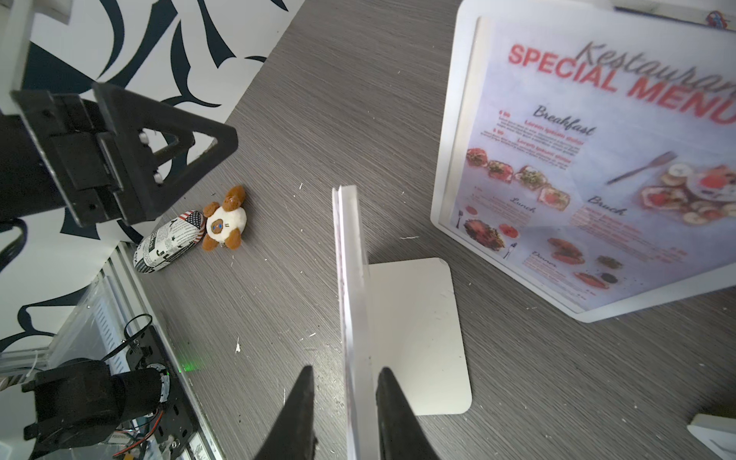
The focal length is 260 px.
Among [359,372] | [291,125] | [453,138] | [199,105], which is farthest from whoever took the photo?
[199,105]

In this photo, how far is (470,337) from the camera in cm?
27.1

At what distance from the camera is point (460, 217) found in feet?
0.826

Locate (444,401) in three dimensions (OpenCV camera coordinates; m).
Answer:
(0.093, 0.164, 0.265)

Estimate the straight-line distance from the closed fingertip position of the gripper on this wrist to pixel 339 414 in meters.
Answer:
0.259

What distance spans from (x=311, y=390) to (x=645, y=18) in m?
0.162

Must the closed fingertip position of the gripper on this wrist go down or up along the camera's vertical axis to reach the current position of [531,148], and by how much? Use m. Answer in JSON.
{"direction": "up", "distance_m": 0.096}

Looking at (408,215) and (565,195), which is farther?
(408,215)

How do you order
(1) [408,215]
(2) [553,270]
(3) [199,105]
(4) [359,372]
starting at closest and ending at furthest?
(4) [359,372]
(2) [553,270]
(1) [408,215]
(3) [199,105]

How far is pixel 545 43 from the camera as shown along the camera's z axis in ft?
0.362

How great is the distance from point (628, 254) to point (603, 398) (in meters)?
0.148

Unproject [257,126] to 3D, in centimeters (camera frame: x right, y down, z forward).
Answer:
(-18.3, -18.5, 48.4)

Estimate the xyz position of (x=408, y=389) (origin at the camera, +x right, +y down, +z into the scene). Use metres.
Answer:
(0.060, 0.161, 0.282)

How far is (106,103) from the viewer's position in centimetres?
12.9

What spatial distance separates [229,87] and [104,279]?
0.466m

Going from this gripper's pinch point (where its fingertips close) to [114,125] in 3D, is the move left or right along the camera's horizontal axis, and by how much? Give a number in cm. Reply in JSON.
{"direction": "left", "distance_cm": 12.5}

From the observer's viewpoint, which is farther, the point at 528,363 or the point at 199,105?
the point at 199,105

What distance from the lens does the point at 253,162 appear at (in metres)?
0.465

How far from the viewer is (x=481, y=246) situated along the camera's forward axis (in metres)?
0.263

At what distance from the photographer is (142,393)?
0.376 meters

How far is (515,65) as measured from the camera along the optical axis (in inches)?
4.90

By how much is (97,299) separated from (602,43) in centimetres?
80.7

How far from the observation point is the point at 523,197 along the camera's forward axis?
17.8cm

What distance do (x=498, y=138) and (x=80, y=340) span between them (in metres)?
0.807

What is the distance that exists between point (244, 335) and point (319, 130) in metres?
0.321

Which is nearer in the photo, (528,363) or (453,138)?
(453,138)

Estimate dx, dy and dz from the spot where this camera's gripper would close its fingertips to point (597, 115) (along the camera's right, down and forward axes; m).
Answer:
(0.109, -0.100, 0.021)
